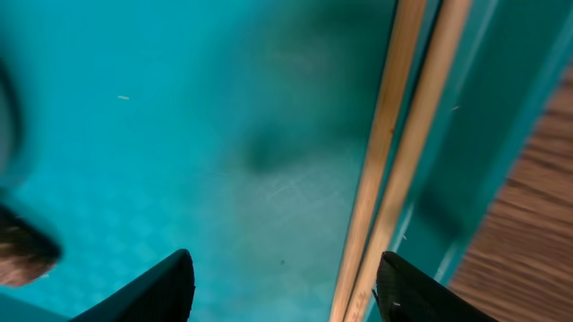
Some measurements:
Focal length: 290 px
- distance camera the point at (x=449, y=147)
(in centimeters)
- 9.8 centimeters
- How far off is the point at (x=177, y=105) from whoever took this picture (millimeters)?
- 117 millimeters
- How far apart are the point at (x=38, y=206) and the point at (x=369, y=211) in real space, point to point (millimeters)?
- 179 millimeters
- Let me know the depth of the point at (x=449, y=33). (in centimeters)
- 8.5 centimeters
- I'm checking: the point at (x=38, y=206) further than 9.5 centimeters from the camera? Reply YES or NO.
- YES
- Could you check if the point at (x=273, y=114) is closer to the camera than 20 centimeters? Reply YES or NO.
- YES
